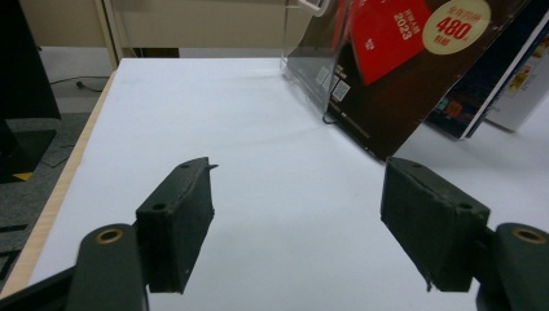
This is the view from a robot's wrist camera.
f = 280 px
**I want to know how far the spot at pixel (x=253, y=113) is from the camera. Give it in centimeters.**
29.1 cm

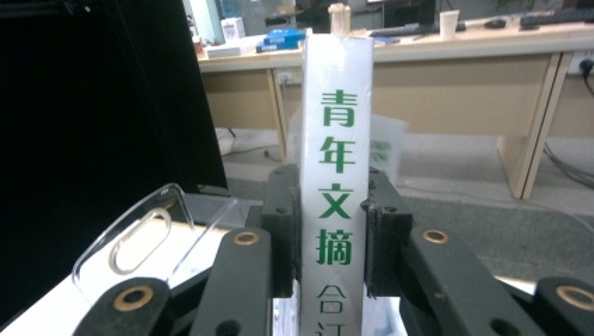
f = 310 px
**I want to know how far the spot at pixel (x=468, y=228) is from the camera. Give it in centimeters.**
135.0 cm

